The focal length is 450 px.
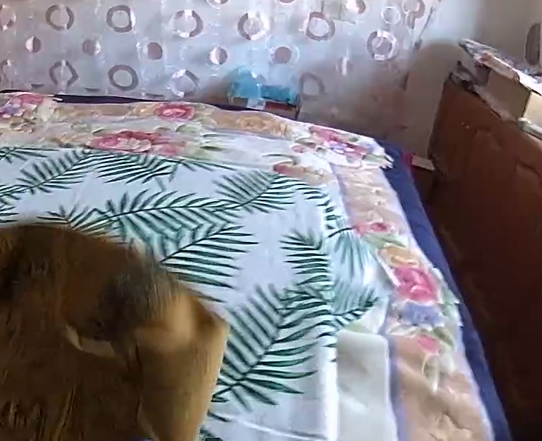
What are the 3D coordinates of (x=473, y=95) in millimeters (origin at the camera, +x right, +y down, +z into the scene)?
(918, -603, 1851)

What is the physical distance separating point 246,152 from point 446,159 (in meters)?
1.15

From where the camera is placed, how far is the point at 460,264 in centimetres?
176.0

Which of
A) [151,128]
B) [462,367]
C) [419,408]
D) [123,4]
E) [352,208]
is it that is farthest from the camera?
[123,4]

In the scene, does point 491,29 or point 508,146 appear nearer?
point 508,146

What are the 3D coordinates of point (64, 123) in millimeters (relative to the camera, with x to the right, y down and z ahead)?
(-664, -357, 1393)

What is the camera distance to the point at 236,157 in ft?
4.26

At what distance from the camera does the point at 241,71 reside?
2149mm

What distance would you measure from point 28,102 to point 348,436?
1.51 metres

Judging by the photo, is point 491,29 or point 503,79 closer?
point 503,79

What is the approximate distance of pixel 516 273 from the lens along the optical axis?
4.537 feet

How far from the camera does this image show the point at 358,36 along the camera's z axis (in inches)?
80.10

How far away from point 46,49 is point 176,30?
0.67 m

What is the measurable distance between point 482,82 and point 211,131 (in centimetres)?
123.1

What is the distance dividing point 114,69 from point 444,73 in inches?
64.19

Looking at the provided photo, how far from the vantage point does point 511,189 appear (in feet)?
4.92

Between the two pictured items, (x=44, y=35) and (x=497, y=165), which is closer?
(x=497, y=165)

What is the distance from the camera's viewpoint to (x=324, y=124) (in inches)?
88.83

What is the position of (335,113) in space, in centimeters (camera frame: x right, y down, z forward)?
(33.3, -54.3, 221.9)

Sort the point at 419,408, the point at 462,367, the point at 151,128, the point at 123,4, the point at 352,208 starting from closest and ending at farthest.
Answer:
1. the point at 419,408
2. the point at 462,367
3. the point at 352,208
4. the point at 151,128
5. the point at 123,4

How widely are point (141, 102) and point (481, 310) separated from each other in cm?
144.3

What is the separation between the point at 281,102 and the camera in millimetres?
2044

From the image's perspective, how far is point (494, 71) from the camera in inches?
65.30
